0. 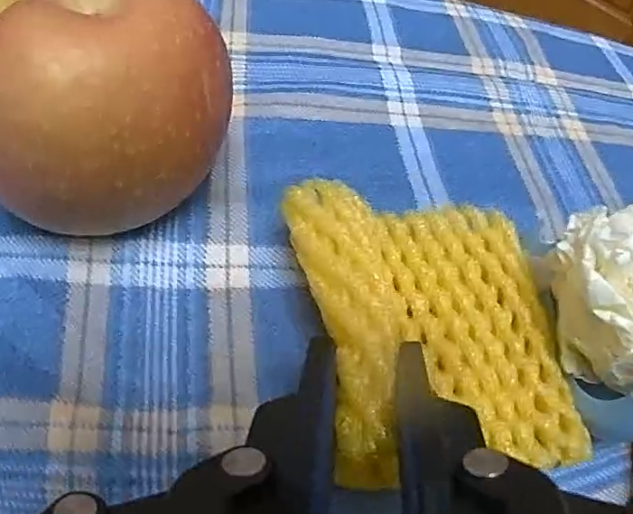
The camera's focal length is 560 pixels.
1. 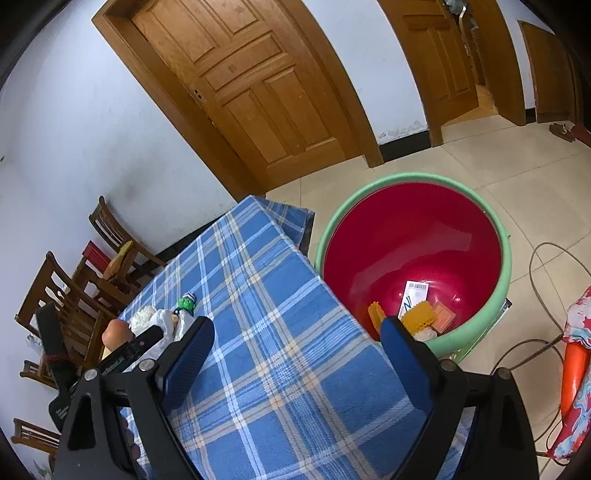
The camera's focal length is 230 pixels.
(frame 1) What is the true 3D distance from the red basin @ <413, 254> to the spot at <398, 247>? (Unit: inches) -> about 1.4 inches
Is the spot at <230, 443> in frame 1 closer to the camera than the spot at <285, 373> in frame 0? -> no
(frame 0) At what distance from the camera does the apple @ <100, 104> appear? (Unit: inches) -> about 4.2 inches
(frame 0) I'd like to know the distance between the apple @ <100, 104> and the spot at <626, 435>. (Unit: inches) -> about 5.7 inches
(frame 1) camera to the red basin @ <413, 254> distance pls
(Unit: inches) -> about 15.0 inches
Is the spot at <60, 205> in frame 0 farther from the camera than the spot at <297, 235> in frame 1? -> no
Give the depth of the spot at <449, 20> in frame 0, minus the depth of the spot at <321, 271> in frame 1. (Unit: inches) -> -1.5 inches
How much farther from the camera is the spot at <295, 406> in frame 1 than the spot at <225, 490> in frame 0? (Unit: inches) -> 3.4 inches
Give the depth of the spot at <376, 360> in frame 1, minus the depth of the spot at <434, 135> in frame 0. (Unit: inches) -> -1.6 inches
